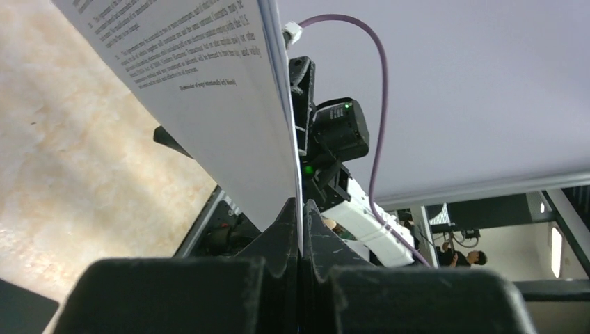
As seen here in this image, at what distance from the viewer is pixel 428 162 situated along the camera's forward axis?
773 mm

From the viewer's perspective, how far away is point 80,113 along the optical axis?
44.4 cm

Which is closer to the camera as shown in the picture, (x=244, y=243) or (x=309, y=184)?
(x=309, y=184)

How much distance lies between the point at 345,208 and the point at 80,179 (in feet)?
1.26

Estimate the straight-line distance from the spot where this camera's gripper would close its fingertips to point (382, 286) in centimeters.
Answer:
11.8

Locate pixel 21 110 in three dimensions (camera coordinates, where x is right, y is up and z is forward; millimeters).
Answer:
(-356, 72, 380)

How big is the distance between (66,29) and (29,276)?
1.158ft

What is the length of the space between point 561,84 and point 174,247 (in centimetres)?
81.8

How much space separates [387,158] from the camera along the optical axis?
0.79m

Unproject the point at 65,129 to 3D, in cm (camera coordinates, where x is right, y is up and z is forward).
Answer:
(-33.2, 5.4, 42.2)

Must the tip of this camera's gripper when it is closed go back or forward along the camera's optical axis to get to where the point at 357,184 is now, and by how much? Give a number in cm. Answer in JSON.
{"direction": "forward", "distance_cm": 32.8}

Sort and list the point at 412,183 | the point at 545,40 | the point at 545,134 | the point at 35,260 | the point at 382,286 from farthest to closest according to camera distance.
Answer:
the point at 412,183 > the point at 545,134 > the point at 545,40 > the point at 35,260 > the point at 382,286

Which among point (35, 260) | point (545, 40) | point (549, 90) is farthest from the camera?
point (549, 90)

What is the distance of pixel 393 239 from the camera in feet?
1.61

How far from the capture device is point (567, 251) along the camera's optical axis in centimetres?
397.4

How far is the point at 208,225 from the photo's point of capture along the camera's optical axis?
24.77 inches

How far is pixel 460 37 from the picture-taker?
1.868ft

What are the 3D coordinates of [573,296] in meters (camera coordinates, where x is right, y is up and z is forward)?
(2.908, -1.371, 3.165)

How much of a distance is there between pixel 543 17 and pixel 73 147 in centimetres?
79.7

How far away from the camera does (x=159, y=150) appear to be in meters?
0.56

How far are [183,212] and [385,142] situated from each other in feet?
1.64

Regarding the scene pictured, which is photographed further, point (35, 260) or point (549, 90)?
point (549, 90)

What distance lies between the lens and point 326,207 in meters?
0.44

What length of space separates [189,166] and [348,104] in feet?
1.29

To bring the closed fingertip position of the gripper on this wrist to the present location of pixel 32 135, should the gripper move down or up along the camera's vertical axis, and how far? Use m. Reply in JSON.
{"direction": "up", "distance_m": 0.060}

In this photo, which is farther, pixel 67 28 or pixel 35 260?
pixel 67 28

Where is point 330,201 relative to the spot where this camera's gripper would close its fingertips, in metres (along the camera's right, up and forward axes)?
(0.044, -0.030, 0.284)
